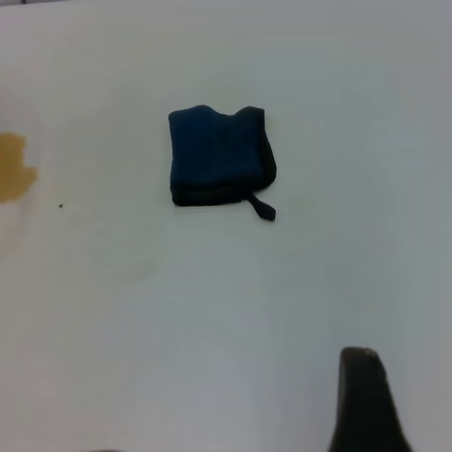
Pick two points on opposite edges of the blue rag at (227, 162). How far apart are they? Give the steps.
True size ≈ 10.8 cm
Endpoints: (171, 161), (275, 163)
Size in pixels = √((275 - 171)² + (163 - 161)²) = 104 px
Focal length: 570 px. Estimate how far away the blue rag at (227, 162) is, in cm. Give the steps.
Distance from the camera = focal length × true size / size in pixels = 570 × 10.8 / 104 = 59.2 cm
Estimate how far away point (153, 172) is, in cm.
60.8
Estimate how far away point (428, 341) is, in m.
0.495
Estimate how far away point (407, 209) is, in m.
0.571
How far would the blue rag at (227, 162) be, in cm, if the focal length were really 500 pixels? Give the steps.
Distance from the camera = focal length × true size / size in pixels = 500 × 10.8 / 104 = 51.9 cm
